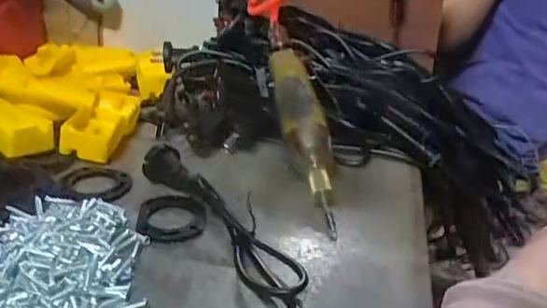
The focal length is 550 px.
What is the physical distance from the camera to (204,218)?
407 mm

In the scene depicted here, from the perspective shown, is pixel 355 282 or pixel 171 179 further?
pixel 171 179

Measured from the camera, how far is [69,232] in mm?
368

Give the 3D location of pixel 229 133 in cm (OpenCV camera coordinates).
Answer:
(-4.2, -2.0, 52.0)

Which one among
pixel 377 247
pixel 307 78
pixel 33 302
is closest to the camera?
pixel 33 302

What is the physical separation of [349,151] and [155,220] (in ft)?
0.660

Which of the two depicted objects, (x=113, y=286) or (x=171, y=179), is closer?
(x=113, y=286)

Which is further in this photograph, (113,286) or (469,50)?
(469,50)

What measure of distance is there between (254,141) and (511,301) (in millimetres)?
341

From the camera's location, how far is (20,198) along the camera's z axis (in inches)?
16.14

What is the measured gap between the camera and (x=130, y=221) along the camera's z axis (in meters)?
0.402

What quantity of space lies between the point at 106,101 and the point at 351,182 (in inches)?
10.34

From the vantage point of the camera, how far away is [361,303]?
13.37 inches

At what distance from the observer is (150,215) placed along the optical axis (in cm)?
41.3

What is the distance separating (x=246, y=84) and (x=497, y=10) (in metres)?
0.679

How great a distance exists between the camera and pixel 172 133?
0.526 meters

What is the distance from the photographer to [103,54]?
70.8cm

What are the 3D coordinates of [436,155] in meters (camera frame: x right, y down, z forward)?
(0.152, 0.001, 0.509)

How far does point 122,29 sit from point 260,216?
1.366 ft

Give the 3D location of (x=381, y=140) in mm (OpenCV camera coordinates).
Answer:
(104, -13, 527)

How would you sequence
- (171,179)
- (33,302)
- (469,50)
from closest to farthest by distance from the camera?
(33,302)
(171,179)
(469,50)

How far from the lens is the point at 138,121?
0.571 meters

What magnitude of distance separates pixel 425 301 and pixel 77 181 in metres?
0.294
